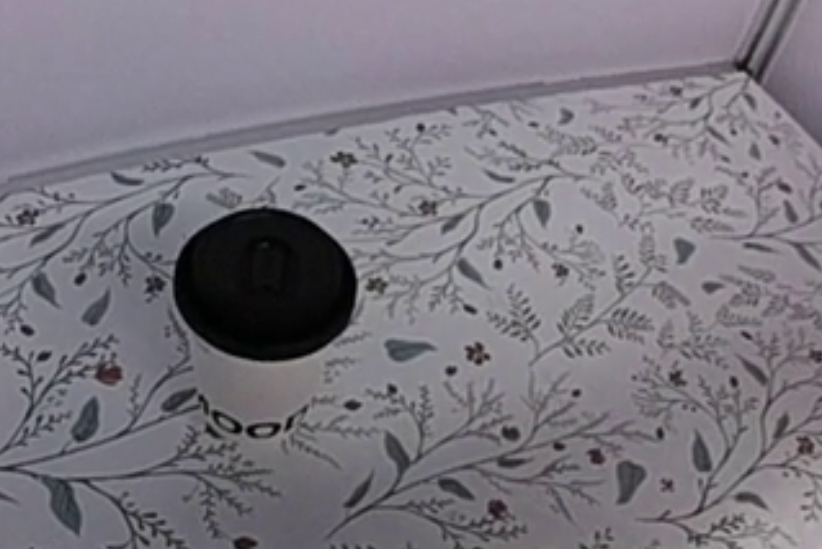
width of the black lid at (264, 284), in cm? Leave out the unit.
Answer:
8.6
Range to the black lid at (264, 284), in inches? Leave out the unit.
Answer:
16.1
